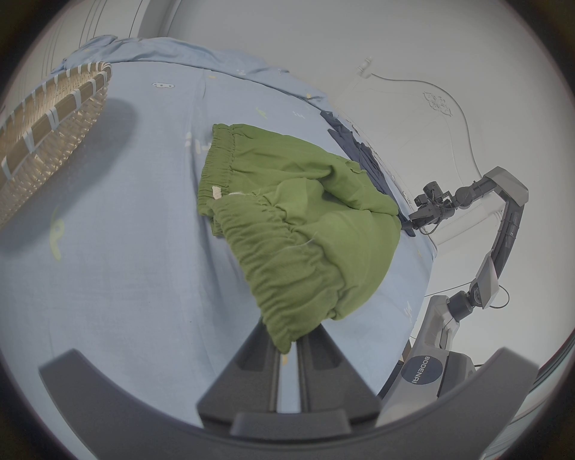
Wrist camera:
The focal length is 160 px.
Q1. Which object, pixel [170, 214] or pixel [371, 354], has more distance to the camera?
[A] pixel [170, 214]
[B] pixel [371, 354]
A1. B

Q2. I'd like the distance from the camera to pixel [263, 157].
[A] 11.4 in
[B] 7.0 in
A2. B

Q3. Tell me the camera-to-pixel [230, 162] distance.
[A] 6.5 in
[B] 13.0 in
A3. A

